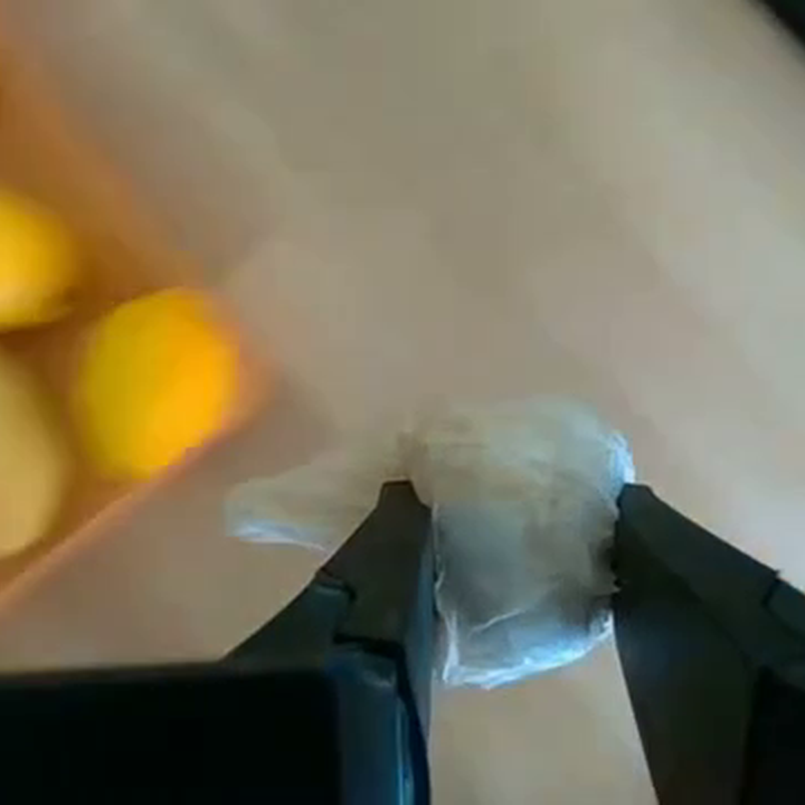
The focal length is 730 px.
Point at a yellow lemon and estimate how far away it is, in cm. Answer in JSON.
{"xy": [157, 372], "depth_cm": 24.8}
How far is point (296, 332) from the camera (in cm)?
29.7
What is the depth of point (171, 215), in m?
0.296
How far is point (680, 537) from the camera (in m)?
0.085
